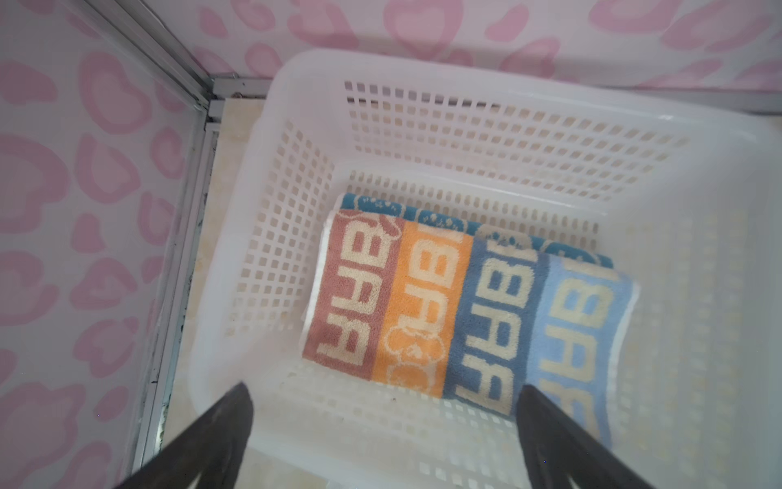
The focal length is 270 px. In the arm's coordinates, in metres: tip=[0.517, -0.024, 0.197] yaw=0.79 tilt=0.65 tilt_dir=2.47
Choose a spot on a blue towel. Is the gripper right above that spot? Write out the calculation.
Blue towel: pixel (422, 214)
Spot straight below the gripper: (393, 339)
Gap right in the image ~ 0.029 m
Gap up in the image ~ 0.107 m
Image right, in the arm's axes = (cos(yaw), sin(yaw)) = (cos(0.79), sin(0.79)) = (0.704, 0.710)
Image up, in the arm's axes = (-sin(yaw), cos(yaw)) = (-0.710, 0.704)
Move = gap right * image right + gap up * image up = 0.029 * (0.704, 0.710) + 0.107 * (-0.710, 0.704) = (-0.056, 0.096) m
Target = tip + move = (0.517, -0.024) + (-0.056, 0.096) = (0.461, 0.072) m
Distance to move = sqrt((-0.056)**2 + 0.096**2) = 0.111 m
Lined up (within 0.02 m)? 0.111 >= 0.02, so no
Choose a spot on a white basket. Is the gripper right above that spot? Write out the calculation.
White basket: pixel (271, 127)
Spot straight below the gripper: (393, 339)
Gap right in the image ~ -0.086 m
Gap up in the image ~ 0.151 m
Image right, in the arm's axes = (cos(yaw), sin(yaw)) = (cos(0.79), sin(0.79)) = (0.704, 0.710)
Image up, in the arm's axes = (-sin(yaw), cos(yaw)) = (-0.710, 0.704)
Move = gap right * image right + gap up * image up = -0.086 * (0.704, 0.710) + 0.151 * (-0.710, 0.704) = (-0.168, 0.045) m
Target = tip + move = (0.517, -0.024) + (-0.168, 0.045) = (0.349, 0.021) m
Distance to move = sqrt((-0.168)**2 + 0.045**2) = 0.174 m
Lined up (within 0.02 m)? 0.174 >= 0.02, so no
